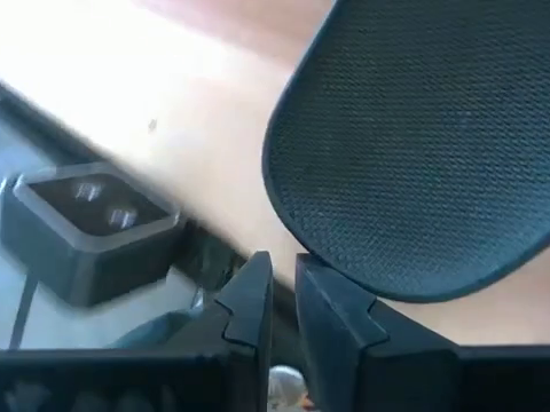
what's the real distance the point at (432, 55) to the black slide at (441, 149)
Round it.
2 cm
How far off is the black slide at (441, 149) from whoever took this picture?
[1] 9 cm
[2] 19 cm
[1]
Tell me the distance between the camera and the point at (46, 213).
[1] 22 cm
[2] 11 cm
[2]
How much is the distance from the point at (393, 115) to the point at (243, 283)?
[1] 2 cm
[2] 6 cm
[3] 8 cm
[4] 4 cm
[2]
Out of the point at (264, 82) and the point at (435, 250), which one is the farther away?
[1] the point at (435, 250)
[2] the point at (264, 82)
[2]
